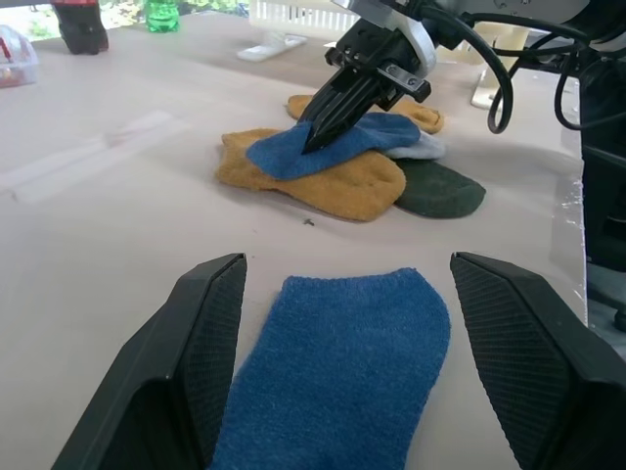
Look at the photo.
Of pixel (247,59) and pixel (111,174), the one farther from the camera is pixel (247,59).
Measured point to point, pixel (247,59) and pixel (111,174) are 357 mm apart.
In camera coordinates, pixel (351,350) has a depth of 175 mm.
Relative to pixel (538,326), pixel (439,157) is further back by 278 mm.
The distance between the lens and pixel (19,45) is 482 mm.
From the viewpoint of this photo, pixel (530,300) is 71 mm away.
